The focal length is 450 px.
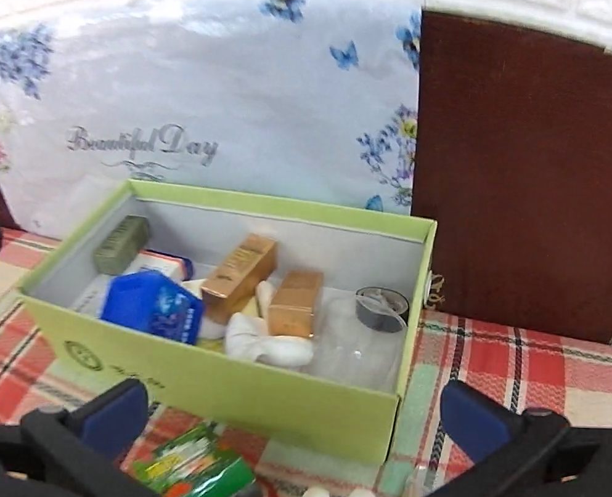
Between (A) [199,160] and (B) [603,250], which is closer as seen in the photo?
(B) [603,250]

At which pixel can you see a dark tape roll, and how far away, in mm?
[381,308], 356 mm

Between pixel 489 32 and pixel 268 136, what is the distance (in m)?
0.176

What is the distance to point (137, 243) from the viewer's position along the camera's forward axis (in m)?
0.390

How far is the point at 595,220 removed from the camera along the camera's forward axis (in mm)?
290

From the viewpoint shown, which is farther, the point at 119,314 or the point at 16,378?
the point at 16,378

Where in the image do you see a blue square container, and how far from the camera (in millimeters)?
(156, 307), 287 millimeters

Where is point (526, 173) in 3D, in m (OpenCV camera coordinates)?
(0.154, -0.054, 0.292)

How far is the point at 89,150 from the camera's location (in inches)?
15.72

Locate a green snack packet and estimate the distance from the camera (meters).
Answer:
[196, 473], 0.234 meters

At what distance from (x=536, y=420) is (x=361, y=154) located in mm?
263

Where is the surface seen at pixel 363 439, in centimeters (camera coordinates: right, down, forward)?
(3.5, 11.2, 25.2)

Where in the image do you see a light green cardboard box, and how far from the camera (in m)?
[230, 390], 0.260 m

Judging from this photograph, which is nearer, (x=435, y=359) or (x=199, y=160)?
(x=435, y=359)

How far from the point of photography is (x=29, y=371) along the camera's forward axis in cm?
33.2

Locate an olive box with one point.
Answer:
(122, 244)

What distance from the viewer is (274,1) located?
280 mm

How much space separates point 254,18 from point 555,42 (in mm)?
200

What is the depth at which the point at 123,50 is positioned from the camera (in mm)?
327

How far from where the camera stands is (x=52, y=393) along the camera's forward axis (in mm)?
316

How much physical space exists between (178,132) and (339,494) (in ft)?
0.978

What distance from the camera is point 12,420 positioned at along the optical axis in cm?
29.4
